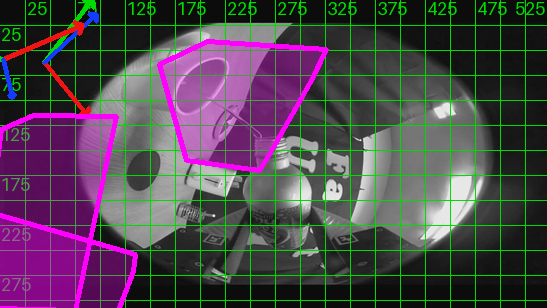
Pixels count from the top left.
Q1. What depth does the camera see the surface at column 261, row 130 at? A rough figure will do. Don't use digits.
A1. Eight hundred ninety-eight millimetres.

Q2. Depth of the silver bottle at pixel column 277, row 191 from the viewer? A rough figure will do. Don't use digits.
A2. One hundred four millimetres.

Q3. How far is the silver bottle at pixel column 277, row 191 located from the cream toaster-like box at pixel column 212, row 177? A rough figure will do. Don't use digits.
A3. Four hundred eighteen millimetres.

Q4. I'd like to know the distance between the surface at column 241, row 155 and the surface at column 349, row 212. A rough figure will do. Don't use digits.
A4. Nine hundred ninety-eight millimetres.

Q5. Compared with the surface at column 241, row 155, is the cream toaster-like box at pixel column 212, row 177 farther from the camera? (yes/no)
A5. No.

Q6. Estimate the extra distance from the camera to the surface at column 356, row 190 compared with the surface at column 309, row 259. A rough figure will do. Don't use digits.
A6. Two hundred sixty-five millimetres.

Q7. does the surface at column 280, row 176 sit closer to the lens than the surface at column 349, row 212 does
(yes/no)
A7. Yes.

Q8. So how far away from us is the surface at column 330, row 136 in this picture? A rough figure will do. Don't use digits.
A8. One thousand forty-one millimetres.

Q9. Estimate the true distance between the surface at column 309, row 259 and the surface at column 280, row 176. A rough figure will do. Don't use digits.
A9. One thousand one hundred thirty-one millimetres.

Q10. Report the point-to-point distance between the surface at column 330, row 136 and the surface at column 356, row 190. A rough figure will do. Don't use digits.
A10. Five hundred seventy-five millimetres.

